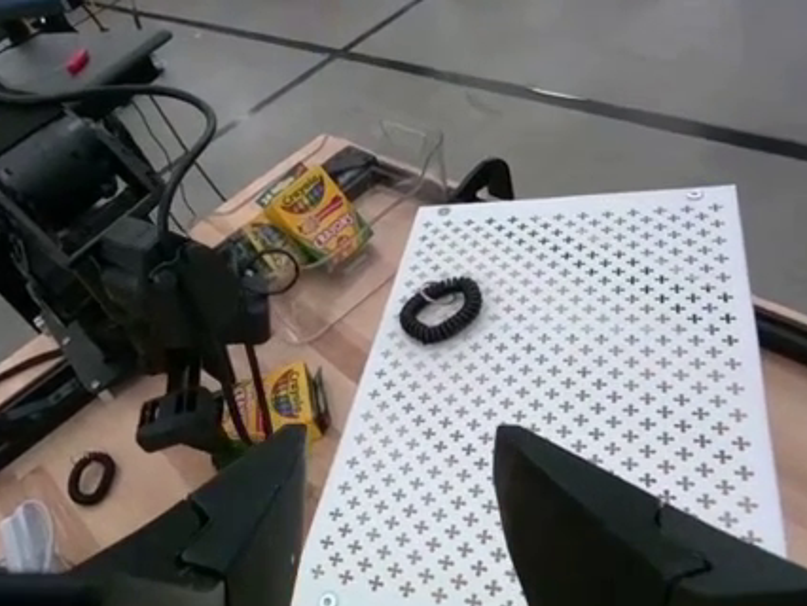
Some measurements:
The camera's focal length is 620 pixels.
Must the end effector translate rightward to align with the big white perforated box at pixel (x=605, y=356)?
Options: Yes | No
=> Yes
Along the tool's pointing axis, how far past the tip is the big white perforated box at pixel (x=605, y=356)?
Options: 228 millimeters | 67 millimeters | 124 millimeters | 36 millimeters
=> 228 millimeters
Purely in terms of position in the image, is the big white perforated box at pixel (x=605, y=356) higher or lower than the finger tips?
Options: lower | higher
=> higher
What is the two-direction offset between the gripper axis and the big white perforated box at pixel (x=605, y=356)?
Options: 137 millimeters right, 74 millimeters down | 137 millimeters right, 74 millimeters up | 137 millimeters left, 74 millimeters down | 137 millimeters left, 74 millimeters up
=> 137 millimeters right, 74 millimeters down
